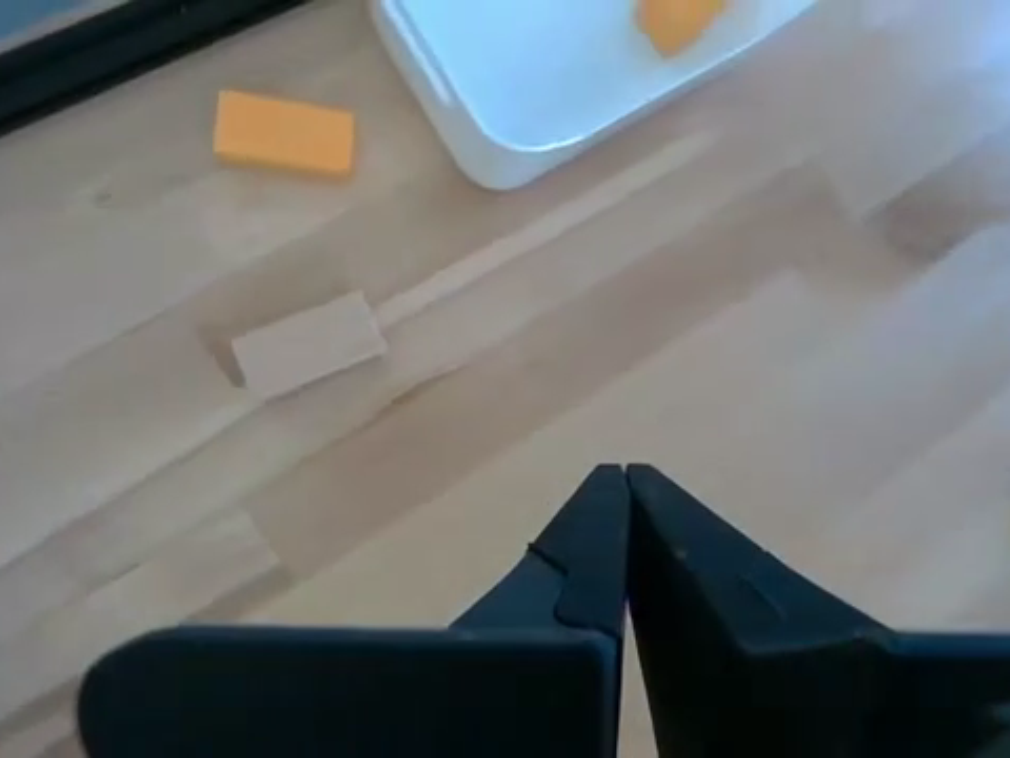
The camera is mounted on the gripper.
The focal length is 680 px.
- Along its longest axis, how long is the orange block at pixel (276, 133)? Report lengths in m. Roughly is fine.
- Approx. 0.06 meters.
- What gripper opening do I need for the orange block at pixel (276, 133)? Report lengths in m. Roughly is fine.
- Approx. 0.03 meters.
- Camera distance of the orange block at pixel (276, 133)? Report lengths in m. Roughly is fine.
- Approx. 0.32 meters.
